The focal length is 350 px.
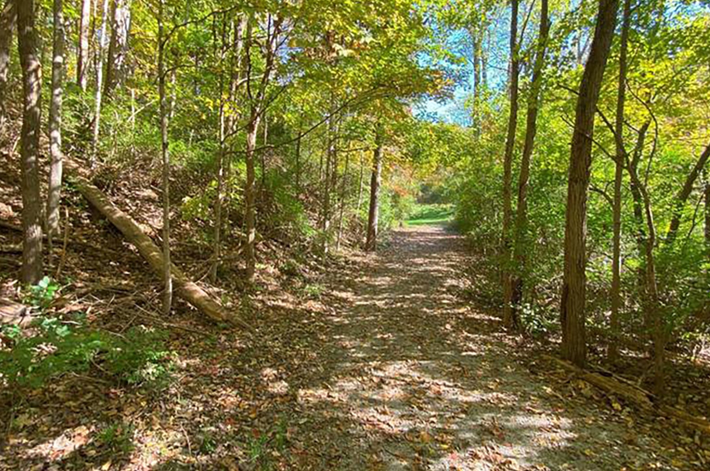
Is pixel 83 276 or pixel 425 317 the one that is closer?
pixel 83 276

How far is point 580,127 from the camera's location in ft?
15.0

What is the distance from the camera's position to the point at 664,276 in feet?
13.7

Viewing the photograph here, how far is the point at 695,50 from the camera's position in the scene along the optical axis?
525 centimetres

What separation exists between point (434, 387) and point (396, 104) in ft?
22.4

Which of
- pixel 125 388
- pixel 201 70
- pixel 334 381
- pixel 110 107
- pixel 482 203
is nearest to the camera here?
pixel 125 388

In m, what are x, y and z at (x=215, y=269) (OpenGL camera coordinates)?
(-2.39, -0.59, -6.07)

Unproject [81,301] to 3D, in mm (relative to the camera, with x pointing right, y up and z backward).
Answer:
(-3171, -764, -4125)

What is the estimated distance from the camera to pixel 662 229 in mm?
6465

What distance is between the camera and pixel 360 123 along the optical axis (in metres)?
9.91

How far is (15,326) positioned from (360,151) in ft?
36.5

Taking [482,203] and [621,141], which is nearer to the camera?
[621,141]

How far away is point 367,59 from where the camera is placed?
19.5 ft

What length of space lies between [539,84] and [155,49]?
5667 millimetres

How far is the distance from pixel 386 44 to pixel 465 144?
5.47m

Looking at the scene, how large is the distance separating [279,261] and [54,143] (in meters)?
4.59

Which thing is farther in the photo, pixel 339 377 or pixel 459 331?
pixel 459 331

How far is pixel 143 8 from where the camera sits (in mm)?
8274

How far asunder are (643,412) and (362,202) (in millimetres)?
12695

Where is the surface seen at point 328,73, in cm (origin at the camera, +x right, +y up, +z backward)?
(-41, 250, -545)

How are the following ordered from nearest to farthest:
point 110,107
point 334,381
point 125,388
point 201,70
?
point 125,388, point 334,381, point 201,70, point 110,107

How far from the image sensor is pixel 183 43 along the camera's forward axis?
17.5 ft

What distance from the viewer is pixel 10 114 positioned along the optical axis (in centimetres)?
658
